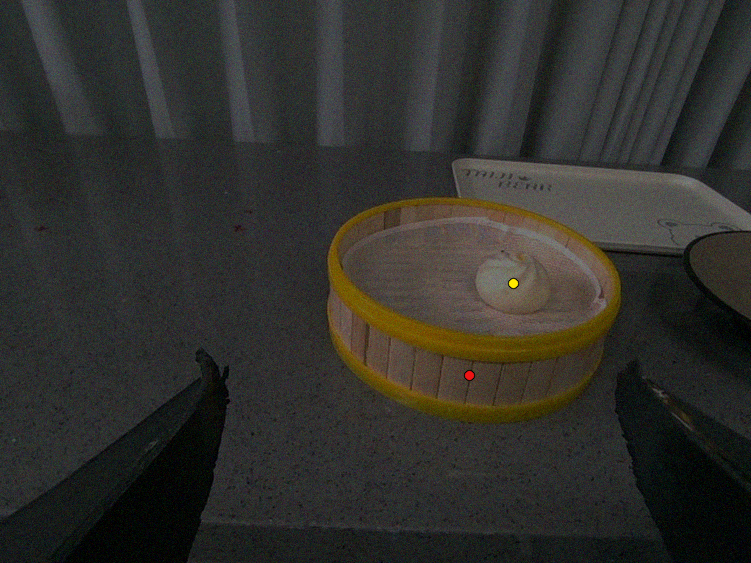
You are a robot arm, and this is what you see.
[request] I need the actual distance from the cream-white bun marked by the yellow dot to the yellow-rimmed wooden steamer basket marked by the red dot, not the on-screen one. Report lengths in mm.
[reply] 99mm
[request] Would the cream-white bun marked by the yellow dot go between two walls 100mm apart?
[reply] yes
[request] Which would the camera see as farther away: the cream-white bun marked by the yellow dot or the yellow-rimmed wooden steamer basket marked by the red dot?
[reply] the cream-white bun
